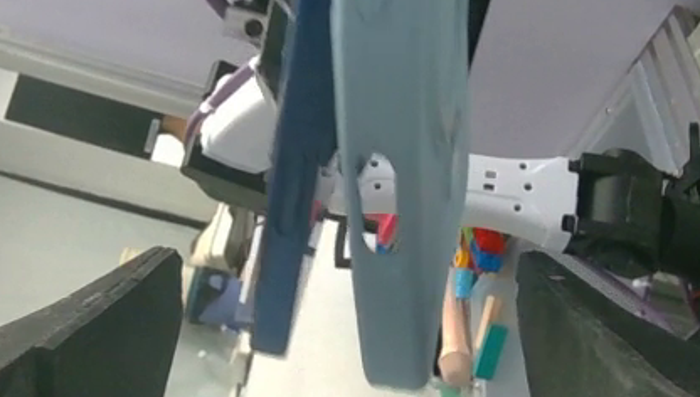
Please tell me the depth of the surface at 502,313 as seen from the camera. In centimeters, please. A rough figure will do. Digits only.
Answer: 100
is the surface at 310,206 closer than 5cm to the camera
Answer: no
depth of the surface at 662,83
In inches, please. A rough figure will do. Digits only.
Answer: 30
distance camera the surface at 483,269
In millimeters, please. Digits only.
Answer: 1031
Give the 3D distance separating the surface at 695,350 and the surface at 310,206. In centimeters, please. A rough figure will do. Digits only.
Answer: 6
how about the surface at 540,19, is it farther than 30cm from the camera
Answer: yes
